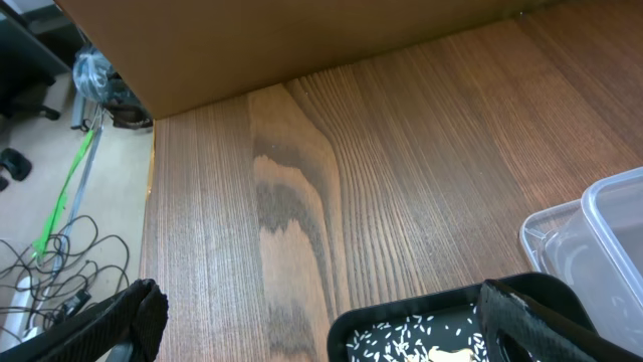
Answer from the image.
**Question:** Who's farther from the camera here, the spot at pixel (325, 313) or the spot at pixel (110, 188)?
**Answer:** spot at pixel (110, 188)

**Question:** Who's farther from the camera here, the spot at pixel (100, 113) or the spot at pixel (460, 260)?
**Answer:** spot at pixel (100, 113)

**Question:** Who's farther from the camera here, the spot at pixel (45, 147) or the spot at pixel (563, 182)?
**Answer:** spot at pixel (45, 147)

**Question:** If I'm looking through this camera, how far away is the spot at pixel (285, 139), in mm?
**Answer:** 408

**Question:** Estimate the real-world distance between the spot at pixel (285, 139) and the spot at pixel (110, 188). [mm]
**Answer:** 1393

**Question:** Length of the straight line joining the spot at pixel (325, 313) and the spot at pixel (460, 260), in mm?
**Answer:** 134

